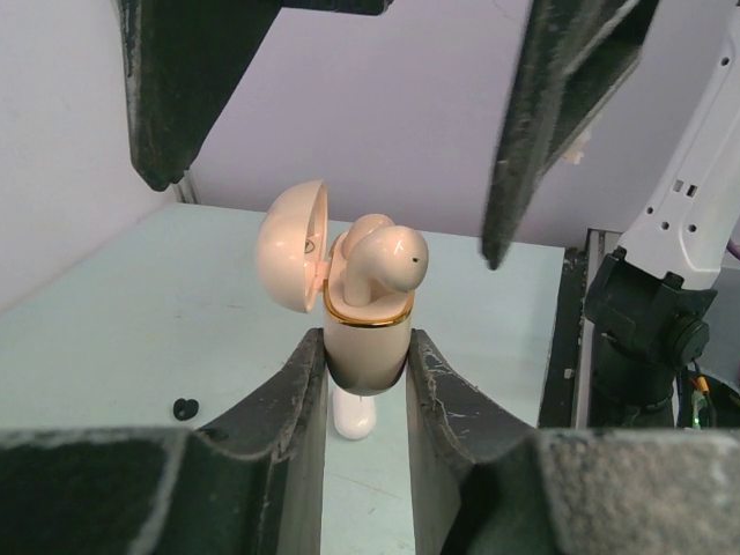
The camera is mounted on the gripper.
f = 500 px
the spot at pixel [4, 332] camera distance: 64.9 cm
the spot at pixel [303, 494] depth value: 8.4 cm
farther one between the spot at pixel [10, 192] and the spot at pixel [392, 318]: The spot at pixel [10, 192]
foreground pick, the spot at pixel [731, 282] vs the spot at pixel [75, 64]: The spot at pixel [731, 282]
